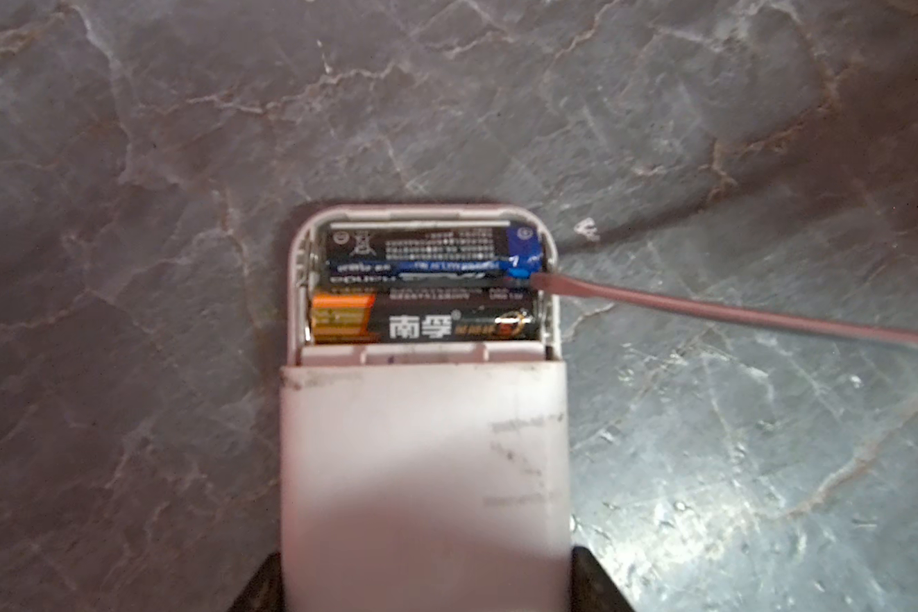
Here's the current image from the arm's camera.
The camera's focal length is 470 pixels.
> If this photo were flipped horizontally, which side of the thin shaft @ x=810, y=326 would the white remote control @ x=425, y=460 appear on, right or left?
right
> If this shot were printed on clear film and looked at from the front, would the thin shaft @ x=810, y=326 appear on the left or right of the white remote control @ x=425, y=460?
right
